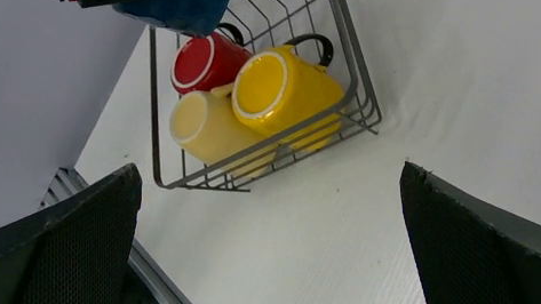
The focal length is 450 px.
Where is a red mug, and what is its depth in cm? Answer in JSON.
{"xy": [206, 62], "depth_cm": 49.8}
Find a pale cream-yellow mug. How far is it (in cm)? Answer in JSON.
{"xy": [211, 133], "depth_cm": 44.3}
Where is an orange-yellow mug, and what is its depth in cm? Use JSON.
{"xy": [283, 95], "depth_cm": 40.8}
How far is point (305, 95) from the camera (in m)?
0.420
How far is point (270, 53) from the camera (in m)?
0.434
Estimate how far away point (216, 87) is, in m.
0.497
